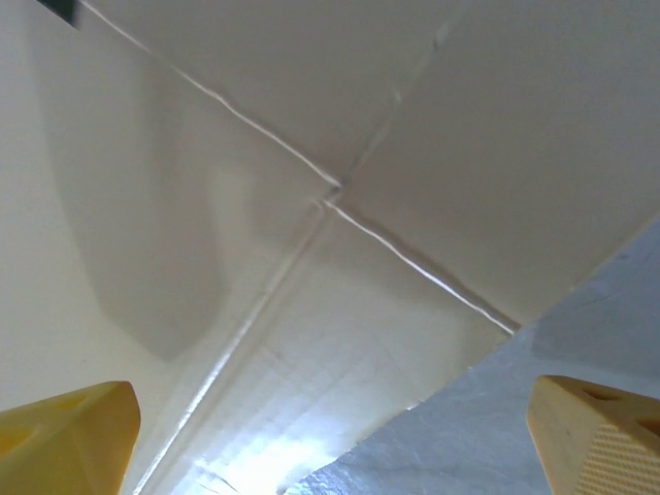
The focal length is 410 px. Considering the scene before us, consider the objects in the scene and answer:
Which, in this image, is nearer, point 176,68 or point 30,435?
point 30,435

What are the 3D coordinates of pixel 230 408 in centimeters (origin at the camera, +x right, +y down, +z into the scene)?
(-3.3, 5.5, 13.9)

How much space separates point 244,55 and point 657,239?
92 mm

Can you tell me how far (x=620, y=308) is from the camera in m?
0.09

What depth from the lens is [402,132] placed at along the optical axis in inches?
3.36

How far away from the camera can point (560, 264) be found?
8.8 centimetres

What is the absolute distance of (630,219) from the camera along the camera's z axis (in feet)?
0.25

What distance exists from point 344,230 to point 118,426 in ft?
0.22

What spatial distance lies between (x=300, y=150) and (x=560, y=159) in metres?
0.05

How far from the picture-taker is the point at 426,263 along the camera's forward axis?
9.5 centimetres

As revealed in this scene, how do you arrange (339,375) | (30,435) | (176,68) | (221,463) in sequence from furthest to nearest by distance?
(221,463)
(339,375)
(176,68)
(30,435)

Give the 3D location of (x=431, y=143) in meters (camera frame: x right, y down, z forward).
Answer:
(0.022, -0.022, 0.085)

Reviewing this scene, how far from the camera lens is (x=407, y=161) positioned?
0.09m

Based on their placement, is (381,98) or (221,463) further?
(221,463)

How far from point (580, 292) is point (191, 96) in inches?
3.87

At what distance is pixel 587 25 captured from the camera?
6.9cm

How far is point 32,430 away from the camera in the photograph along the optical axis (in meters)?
0.07

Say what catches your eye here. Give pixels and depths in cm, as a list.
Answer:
- creased panels (308,207): 9.5 cm
